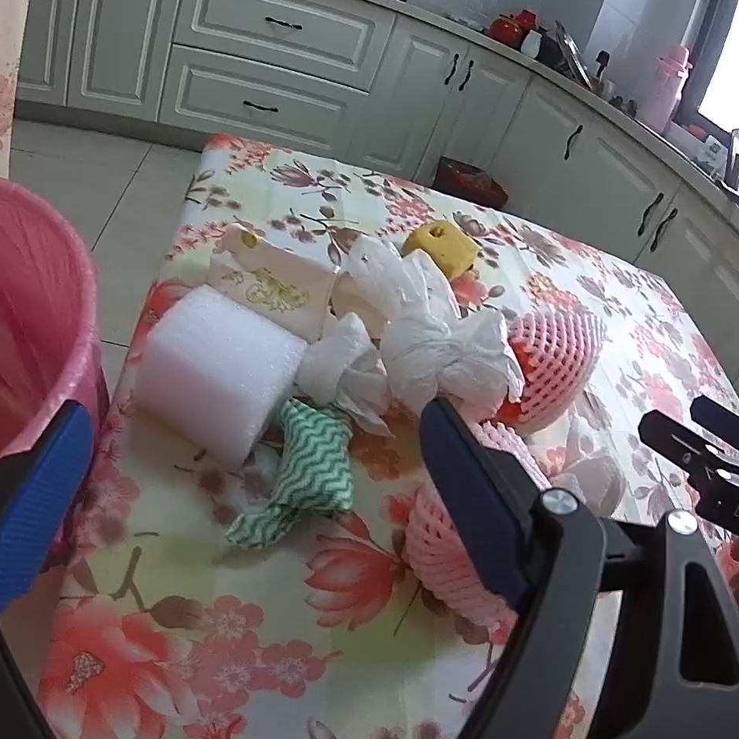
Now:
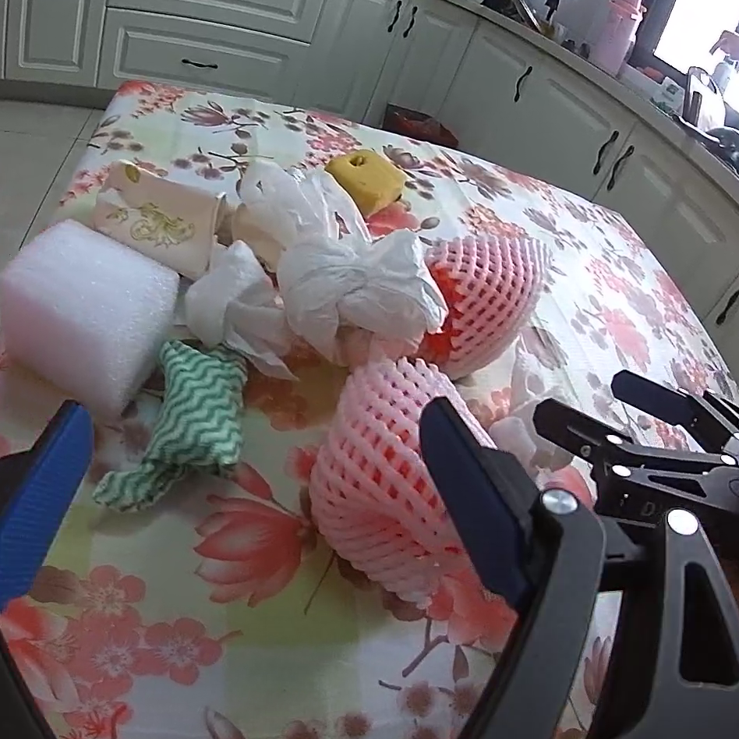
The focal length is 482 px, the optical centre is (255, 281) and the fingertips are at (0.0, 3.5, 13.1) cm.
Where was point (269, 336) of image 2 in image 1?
[373, 398]
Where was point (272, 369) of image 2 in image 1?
[373, 427]
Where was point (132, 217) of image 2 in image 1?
[247, 280]
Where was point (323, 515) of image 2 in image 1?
[417, 553]
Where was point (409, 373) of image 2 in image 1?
[493, 435]
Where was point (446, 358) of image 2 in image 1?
[515, 420]
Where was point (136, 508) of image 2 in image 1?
[261, 546]
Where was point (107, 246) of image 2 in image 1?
[243, 314]
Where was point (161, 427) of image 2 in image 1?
[288, 477]
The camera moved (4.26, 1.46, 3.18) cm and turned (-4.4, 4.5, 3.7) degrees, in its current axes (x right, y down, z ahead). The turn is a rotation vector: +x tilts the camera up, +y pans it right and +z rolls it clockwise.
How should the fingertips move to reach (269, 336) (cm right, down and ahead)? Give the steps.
Same point in image 1: (373, 398)
Lens distortion: too large to triangulate
Depth ≈ 24.2 cm
Right of the camera = (x - centre x) · depth / focal length = (269 - 255) · 24.2 / 482 = 0.7 cm
Down from the camera = (y - centre y) · depth / focal length = (336 - 281) · 24.2 / 482 = 2.8 cm
Offset = (right, down, depth) - fingertips = (0.7, 2.8, 24.2) - (0.0, 3.5, 13.1) = (0.7, -0.7, 11.1) cm
Is that point where the fingertips would close? no
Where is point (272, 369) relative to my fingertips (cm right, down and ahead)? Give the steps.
Same point in image 1: (373, 427)
Lens distortion: too large to triangulate
Depth ≈ 23.8 cm
Right of the camera = (x - centre x) · depth / focal length = (272 - 255) · 23.8 / 482 = 0.8 cm
Down from the camera = (y - centre y) · depth / focal length = (369 - 281) · 23.8 / 482 = 4.3 cm
Offset = (right, down, depth) - fingertips = (0.8, 4.3, 23.8) - (0.0, 3.5, 13.1) = (0.8, 0.8, 10.7) cm
Is that point where the fingertips would close? no
